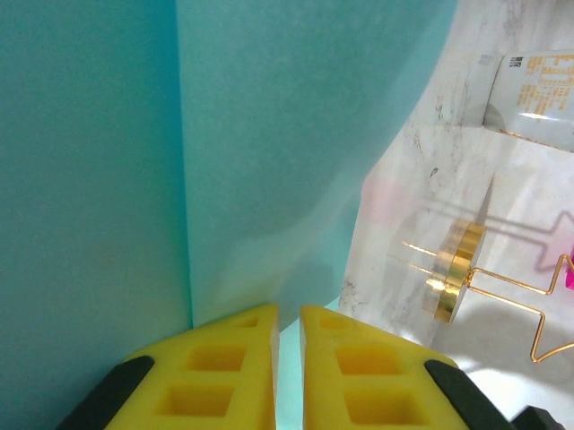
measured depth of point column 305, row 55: 6.9 cm
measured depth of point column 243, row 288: 8.3 cm
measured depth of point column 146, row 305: 6.3 cm
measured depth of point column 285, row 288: 9.6 cm
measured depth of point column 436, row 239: 30.1 cm
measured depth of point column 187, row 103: 5.7 cm
